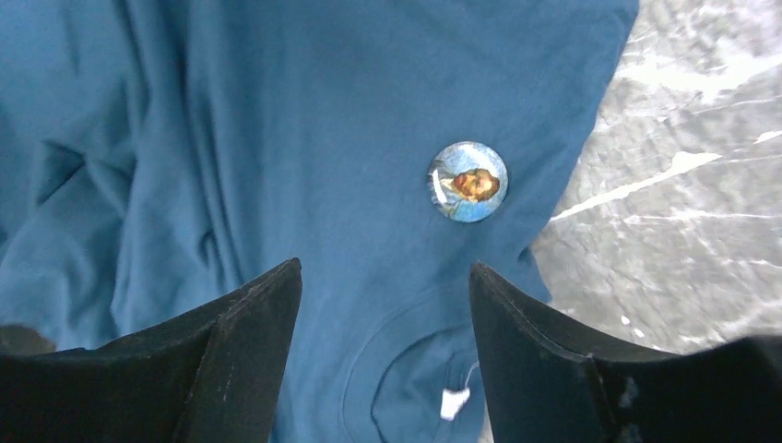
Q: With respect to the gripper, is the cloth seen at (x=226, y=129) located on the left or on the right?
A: Left
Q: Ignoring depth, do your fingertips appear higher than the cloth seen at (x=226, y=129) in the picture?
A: No
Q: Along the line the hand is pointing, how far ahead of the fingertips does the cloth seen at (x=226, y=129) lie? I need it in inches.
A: Roughly 4.0 inches
